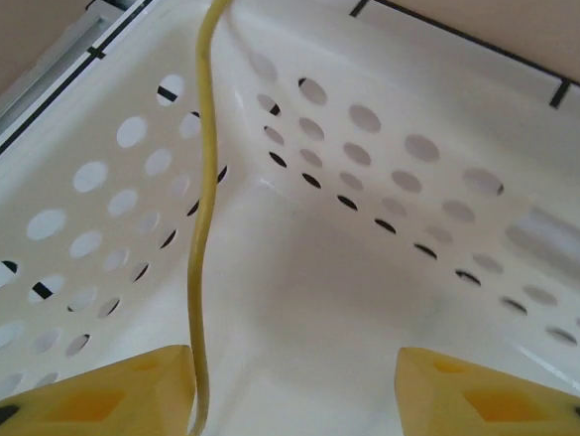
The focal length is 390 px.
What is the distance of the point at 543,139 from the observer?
0.234 feet

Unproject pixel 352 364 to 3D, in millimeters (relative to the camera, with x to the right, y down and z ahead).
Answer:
(21, 51, 134)

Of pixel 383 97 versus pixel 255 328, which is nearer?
pixel 383 97

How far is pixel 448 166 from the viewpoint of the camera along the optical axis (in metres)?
0.09

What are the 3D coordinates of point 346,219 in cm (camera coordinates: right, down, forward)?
(2.0, 0.1, 14.1)

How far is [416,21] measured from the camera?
0.19m

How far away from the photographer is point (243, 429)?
0.13 meters

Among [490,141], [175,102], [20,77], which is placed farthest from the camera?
[20,77]

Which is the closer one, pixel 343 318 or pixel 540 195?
pixel 540 195

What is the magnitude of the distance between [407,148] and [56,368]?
12.9 centimetres

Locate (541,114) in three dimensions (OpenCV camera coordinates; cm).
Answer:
(4.7, -1.9, 7.3)

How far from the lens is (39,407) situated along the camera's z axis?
6.4 cm

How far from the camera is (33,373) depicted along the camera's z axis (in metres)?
0.12

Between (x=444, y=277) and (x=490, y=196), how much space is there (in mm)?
48

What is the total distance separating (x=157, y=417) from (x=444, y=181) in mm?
77

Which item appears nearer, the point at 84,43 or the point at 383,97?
the point at 383,97

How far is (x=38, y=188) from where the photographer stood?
0.291ft

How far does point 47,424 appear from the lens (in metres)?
0.06

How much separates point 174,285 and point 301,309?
0.05m

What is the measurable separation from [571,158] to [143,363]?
0.09 m

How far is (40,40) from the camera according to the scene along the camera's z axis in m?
0.24

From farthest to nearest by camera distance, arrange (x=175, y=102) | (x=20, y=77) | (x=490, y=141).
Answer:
1. (x=20, y=77)
2. (x=175, y=102)
3. (x=490, y=141)

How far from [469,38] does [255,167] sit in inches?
4.63
